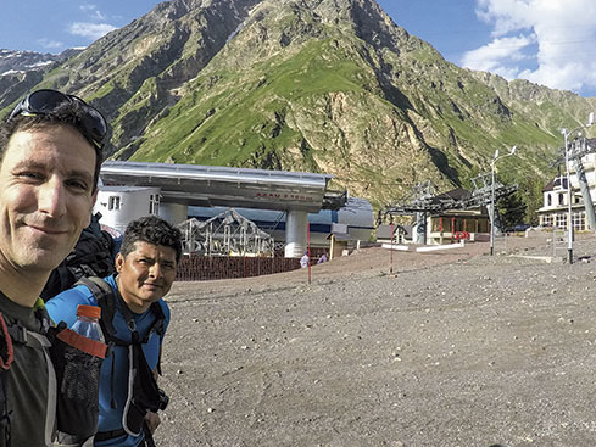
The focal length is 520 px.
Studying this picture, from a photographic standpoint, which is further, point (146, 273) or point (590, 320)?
point (590, 320)

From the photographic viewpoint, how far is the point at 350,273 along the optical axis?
90.2 feet

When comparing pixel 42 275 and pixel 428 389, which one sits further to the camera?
pixel 428 389

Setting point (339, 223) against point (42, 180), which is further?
point (339, 223)

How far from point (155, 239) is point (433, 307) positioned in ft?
41.5

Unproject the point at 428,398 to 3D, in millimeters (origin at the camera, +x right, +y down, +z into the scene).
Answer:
(1964, 2700, 8185)

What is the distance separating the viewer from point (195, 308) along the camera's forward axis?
63.2 ft

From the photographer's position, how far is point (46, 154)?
176 centimetres

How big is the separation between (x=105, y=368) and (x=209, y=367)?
24.9 ft

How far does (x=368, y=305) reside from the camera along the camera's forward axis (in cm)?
1670

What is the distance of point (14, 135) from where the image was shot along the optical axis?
1.82 m

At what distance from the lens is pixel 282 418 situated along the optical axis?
7719 millimetres

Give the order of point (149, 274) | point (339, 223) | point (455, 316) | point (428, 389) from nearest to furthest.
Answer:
1. point (149, 274)
2. point (428, 389)
3. point (455, 316)
4. point (339, 223)

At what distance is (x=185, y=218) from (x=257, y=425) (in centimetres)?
4336

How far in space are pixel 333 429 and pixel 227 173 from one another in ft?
138

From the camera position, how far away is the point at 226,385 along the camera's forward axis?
31.0ft

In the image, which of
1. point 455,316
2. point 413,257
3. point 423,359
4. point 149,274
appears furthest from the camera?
point 413,257

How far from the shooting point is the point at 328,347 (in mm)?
11758

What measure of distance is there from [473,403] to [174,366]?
599 cm

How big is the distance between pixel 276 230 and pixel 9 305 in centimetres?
5264

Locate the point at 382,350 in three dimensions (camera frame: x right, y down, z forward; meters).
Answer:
(1.73, 2.68, 11.17)

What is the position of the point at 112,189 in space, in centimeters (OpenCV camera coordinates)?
(-1622, -295, 4399)

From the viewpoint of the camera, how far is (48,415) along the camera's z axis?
172 cm
